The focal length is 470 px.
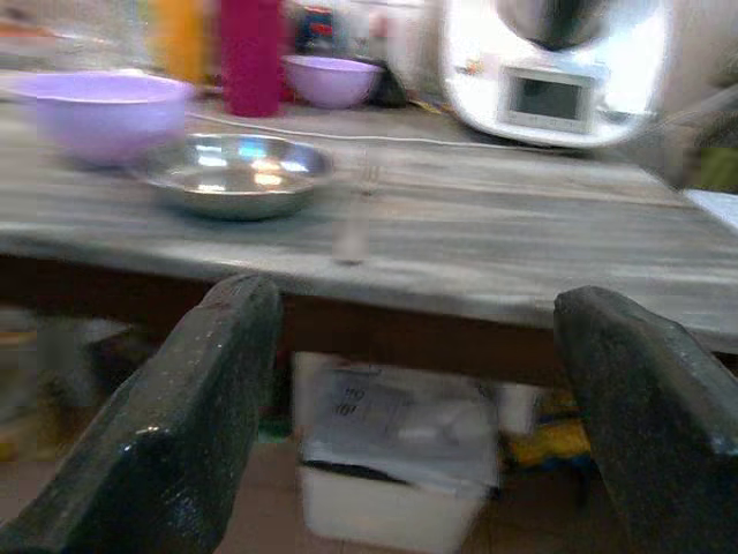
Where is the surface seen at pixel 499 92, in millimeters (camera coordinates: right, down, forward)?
(175, -239, 631)

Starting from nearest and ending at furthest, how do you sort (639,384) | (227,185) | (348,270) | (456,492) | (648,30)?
(639,384)
(348,270)
(227,185)
(648,30)
(456,492)

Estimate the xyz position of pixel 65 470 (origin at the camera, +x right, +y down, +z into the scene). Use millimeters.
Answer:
(-37, 24, 56)

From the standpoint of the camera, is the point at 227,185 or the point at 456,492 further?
the point at 456,492

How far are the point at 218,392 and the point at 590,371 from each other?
6.5 cm

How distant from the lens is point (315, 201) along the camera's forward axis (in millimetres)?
388

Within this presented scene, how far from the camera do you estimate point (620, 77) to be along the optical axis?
61.8 centimetres

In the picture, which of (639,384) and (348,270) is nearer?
(639,384)

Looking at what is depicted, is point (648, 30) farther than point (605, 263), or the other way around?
point (648, 30)

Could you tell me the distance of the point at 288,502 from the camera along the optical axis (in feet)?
3.046

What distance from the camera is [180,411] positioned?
0.192 feet

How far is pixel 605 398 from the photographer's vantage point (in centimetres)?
8.0

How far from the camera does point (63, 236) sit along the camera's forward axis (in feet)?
1.023

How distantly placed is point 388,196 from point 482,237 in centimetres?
10.0

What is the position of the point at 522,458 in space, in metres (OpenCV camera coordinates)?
(0.279, 0.345, 0.853)

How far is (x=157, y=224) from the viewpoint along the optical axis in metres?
0.336

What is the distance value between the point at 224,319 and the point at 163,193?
11.13 inches

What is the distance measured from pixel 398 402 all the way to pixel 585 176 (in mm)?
491

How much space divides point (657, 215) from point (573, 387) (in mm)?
423

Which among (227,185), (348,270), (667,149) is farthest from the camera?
(667,149)

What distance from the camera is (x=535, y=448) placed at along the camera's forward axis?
82.9 cm

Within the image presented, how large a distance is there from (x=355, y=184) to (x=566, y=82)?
37.6 cm

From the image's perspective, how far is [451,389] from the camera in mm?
859
